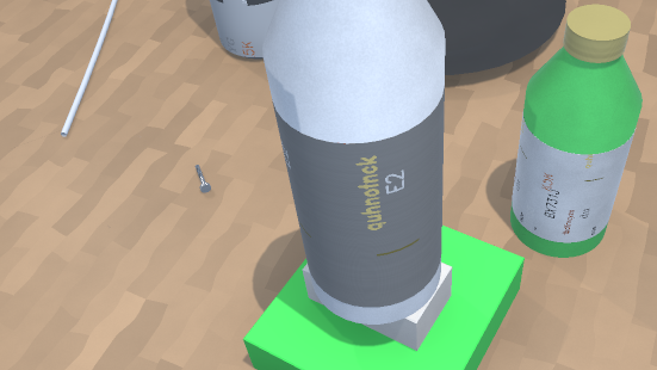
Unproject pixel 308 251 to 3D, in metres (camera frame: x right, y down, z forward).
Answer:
(-0.009, 0.030, 0.326)

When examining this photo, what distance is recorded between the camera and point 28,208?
503 mm

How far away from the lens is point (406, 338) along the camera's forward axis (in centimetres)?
35.5

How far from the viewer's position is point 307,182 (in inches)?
11.00

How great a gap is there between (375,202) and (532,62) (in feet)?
1.08

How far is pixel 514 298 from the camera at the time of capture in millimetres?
410

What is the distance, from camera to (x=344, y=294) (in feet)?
1.07

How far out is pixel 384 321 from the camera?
0.34 m

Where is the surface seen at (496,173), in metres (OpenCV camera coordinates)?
(0.115, -0.008, 0.478)

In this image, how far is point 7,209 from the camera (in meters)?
0.50

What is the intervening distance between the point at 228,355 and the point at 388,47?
236mm

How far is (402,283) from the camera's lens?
31.9 cm

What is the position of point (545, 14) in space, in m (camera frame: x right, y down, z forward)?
(0.177, -0.139, 0.573)

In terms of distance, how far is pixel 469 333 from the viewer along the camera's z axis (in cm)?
36.1
